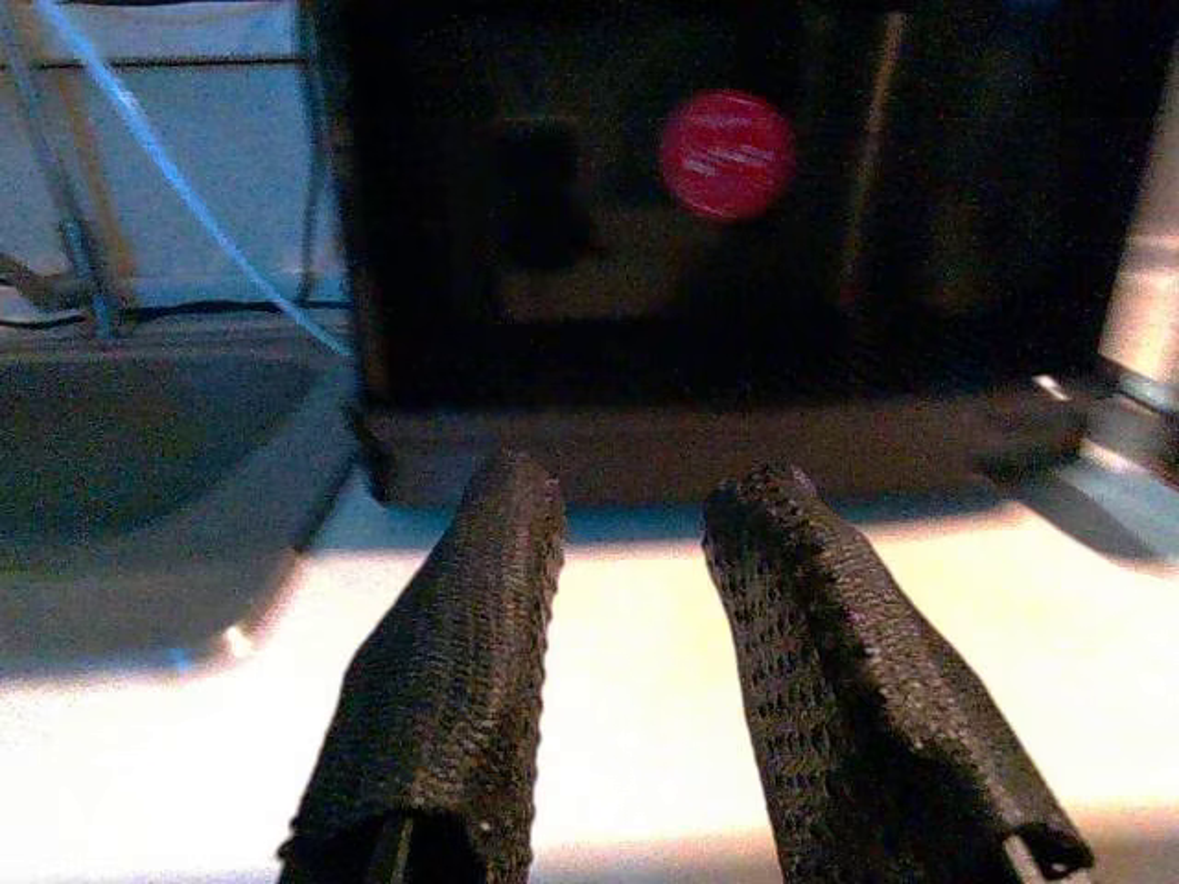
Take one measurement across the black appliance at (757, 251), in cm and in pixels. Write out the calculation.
Real span ~ 29.8 cm
Endpoints: (347, 251), (1120, 251)
Span in pixels = 1120 - 347 = 773 px
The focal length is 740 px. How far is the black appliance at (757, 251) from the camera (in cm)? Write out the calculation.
Depth = focal length * real span / span in pixels = 740 * 29.8 / 773 = 28.5 cm
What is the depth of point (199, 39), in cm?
53.4
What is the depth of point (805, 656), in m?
0.070
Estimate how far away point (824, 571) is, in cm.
7.2
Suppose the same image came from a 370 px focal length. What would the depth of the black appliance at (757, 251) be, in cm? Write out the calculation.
Depth = focal length * real span / span in pixels = 370 * 29.8 / 773 = 14.3 cm
